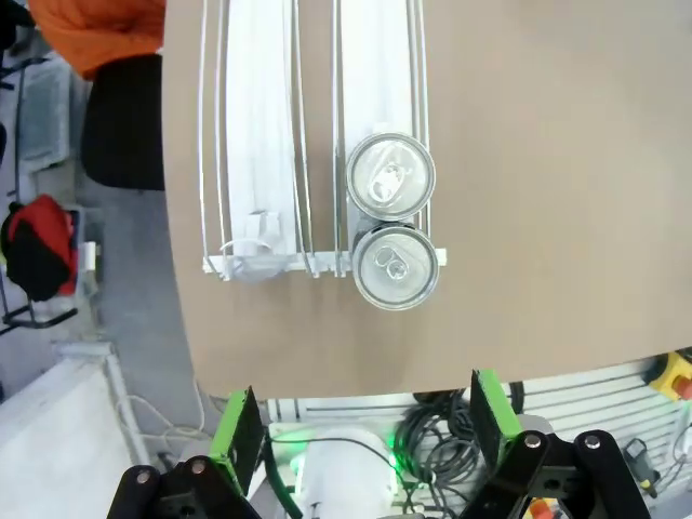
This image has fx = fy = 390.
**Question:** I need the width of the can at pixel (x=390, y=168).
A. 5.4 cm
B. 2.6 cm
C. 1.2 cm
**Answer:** A

